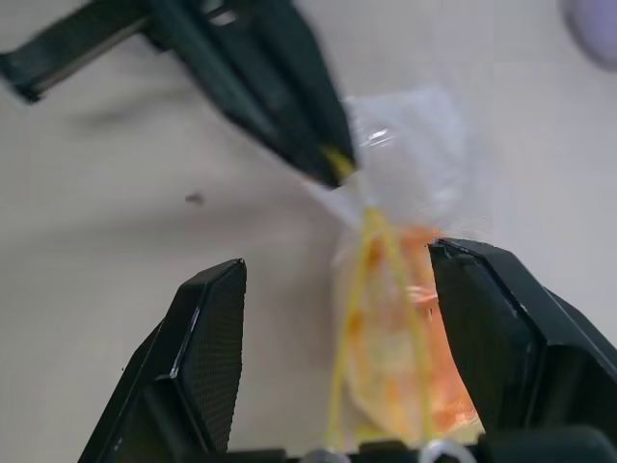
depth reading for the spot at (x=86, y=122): 155 mm
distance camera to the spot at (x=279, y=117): 110 mm
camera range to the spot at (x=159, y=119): 168 mm
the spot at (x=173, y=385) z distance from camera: 61 mm
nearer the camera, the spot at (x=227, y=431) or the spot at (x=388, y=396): the spot at (x=227, y=431)
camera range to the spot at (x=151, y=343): 66 mm
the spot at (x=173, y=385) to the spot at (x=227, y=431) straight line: 24 mm
